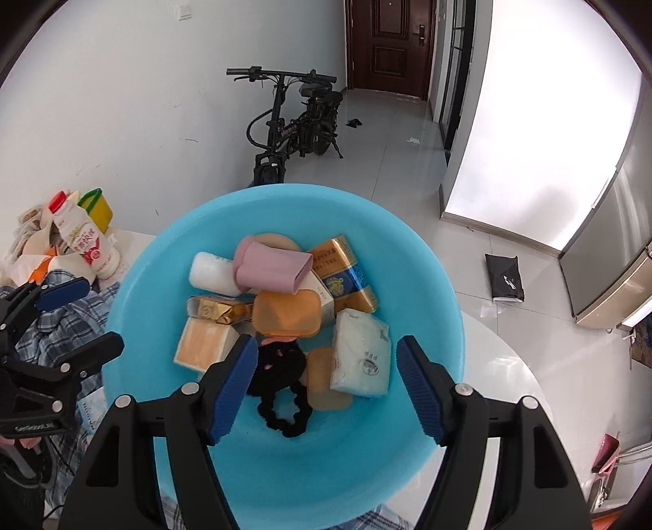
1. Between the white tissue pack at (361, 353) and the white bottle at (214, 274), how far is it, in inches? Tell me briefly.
Approximately 6.3 inches.
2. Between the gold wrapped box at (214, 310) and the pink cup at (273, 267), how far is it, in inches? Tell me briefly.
Approximately 2.7 inches.
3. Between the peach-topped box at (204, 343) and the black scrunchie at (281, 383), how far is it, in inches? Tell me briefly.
Approximately 3.3 inches.
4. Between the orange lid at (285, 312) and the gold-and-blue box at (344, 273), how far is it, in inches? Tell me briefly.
Approximately 2.8 inches.
